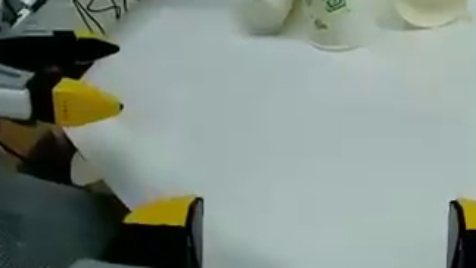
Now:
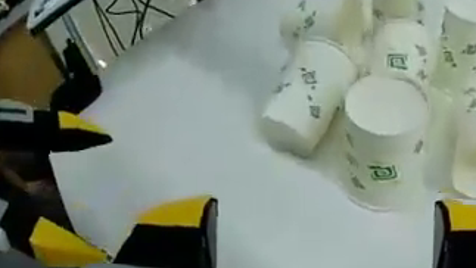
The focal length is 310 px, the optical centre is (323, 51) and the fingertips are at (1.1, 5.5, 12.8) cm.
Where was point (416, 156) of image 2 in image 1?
out of view
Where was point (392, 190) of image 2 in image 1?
[346, 20]
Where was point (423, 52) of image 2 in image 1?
out of view
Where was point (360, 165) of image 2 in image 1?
[316, 2]
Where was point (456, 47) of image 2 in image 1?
out of view
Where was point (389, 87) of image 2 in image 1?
out of view
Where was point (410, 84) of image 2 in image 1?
out of view
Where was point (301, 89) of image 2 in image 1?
out of view
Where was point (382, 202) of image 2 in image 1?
[342, 40]
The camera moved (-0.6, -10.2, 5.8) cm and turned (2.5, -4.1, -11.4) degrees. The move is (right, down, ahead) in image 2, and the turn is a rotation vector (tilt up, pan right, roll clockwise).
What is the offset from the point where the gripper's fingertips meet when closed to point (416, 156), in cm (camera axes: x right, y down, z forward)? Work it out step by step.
Match in image 1: out of view, so can't triangulate
Depth ≈ 18.3 cm
Right of the camera ≈ 5.9 cm
Down from the camera ≈ 6.7 cm
From the fingertips = (right, down, depth) − fingertips = (5.9, 6.7, 18.3) − (1.1, 5.5, 12.8) = (4.8, 1.2, 5.5) cm
Is that point where the fingertips would close? no
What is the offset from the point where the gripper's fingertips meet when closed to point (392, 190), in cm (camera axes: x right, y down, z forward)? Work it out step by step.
Match in image 1: (346, 20)
Lens distortion: too large to triangulate
Depth ≈ 19.7 cm
Right of the camera ≈ 4.8 cm
Down from the camera ≈ 9.7 cm
From the fingertips = (right, down, depth) − fingertips = (4.8, 9.7, 19.7) − (1.1, 5.5, 12.8) = (3.7, 4.2, 6.9) cm
Is that point where the fingertips would close? no
